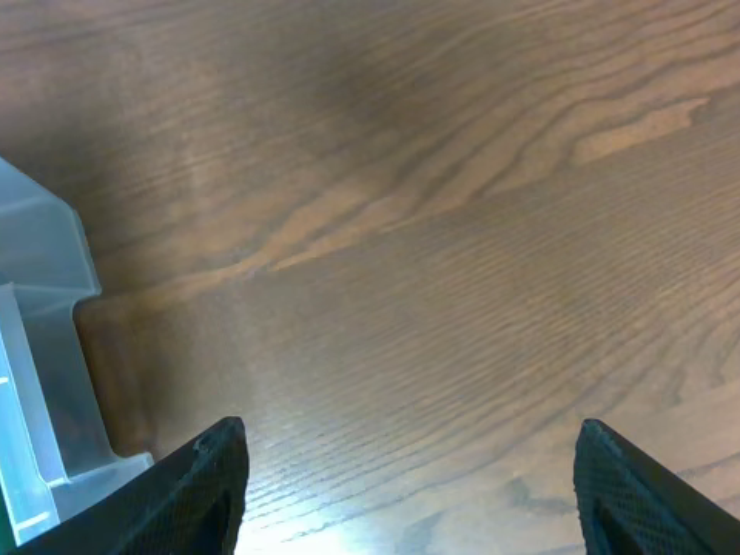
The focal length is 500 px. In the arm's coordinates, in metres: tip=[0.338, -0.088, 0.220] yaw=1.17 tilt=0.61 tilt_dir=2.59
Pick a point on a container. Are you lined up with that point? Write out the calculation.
Container: at (11, 295)
Spot straight below the gripper: (375, 391)
Offset right in the image ≈ -0.150 m
Offset up in the image ≈ 0.044 m
Image right, in the arm's axes = (cos(yaw), sin(yaw)) = (cos(1.17), sin(1.17)) = (0.390, 0.921)
Image up, in the arm's axes = (-sin(yaw), cos(yaw)) = (-0.921, 0.390)
Move = offset right × image right + offset up × image up = -0.150 × (0.390, 0.921) + 0.044 × (-0.921, 0.390) = (-0.099, -0.121) m
Target = tip + move = (0.338, -0.088) + (-0.099, -0.121) = (0.239, -0.209) m
Distance to move = √((-0.099)² + (-0.121)²) = 0.156 m
Lined up (within 0.02 m)? 0.156 ≥ 0.02, so no
